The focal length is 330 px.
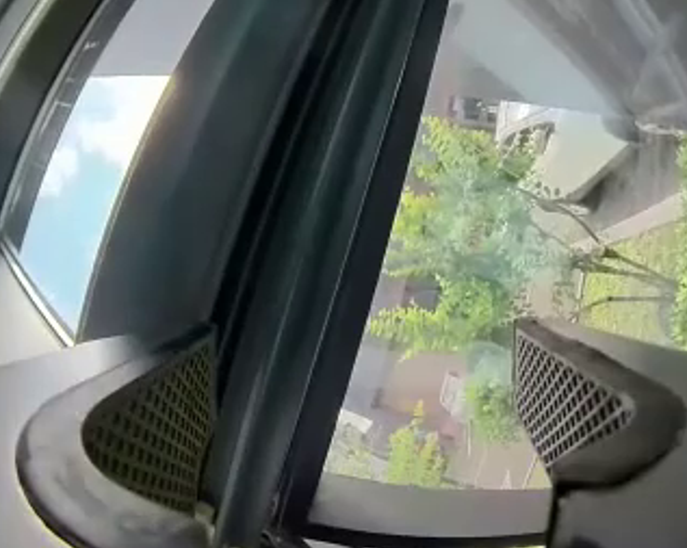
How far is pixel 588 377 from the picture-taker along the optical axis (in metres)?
0.06

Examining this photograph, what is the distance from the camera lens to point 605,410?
5.4 centimetres

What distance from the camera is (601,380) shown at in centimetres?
5.5

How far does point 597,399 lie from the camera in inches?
2.20

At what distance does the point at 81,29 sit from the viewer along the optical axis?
0.44 m

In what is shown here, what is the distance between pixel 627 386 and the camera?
5.0 cm

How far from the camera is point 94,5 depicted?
0.43 metres

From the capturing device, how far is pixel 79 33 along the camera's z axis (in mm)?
437
